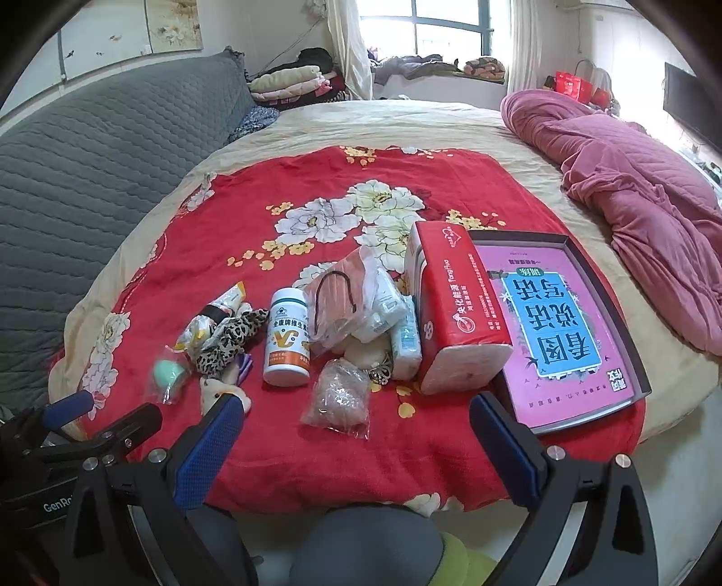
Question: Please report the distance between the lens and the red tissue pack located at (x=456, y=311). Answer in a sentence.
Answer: From the lens, the red tissue pack located at (x=456, y=311) is about 0.230 metres away.

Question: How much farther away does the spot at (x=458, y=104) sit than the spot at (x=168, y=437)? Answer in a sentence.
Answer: The spot at (x=458, y=104) is farther from the camera than the spot at (x=168, y=437) by 1.068 metres.

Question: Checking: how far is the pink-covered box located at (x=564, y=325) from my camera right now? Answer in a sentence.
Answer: In this image, the depth of the pink-covered box located at (x=564, y=325) is roughly 0.297 metres.

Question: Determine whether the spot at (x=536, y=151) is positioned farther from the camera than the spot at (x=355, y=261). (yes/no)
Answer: yes

